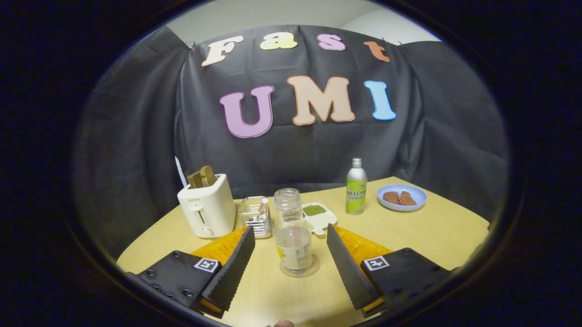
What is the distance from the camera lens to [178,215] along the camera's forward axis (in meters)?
0.44

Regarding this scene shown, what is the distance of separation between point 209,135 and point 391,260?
2.870ft

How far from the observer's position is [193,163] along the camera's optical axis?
0.71 meters

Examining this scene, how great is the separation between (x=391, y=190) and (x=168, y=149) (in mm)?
1069

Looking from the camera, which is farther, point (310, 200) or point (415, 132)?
point (415, 132)

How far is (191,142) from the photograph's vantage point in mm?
684

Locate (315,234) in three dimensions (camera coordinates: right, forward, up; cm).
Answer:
(5.1, 34.6, -19.0)

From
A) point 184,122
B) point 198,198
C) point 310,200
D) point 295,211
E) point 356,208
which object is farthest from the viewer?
point 184,122

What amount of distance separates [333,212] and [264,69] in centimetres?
86.6

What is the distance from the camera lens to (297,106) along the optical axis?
691 millimetres

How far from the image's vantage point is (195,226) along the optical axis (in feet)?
0.98

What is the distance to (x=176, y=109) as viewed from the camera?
1.962 ft

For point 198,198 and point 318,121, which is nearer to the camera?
point 198,198

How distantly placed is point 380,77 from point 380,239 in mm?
1016

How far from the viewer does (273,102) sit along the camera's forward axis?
2.239 ft

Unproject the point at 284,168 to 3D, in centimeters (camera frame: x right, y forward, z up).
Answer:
(-5.6, 76.9, 0.7)

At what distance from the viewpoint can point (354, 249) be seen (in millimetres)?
89

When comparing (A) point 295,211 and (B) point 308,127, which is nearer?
(A) point 295,211

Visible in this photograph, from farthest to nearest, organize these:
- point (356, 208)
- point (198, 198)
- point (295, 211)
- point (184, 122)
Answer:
point (184, 122) → point (356, 208) → point (198, 198) → point (295, 211)

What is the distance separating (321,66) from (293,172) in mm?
726

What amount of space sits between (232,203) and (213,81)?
31.01 inches

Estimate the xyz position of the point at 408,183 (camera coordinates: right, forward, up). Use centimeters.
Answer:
(54.7, 56.5, -7.7)

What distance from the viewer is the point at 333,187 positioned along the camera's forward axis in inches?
31.81
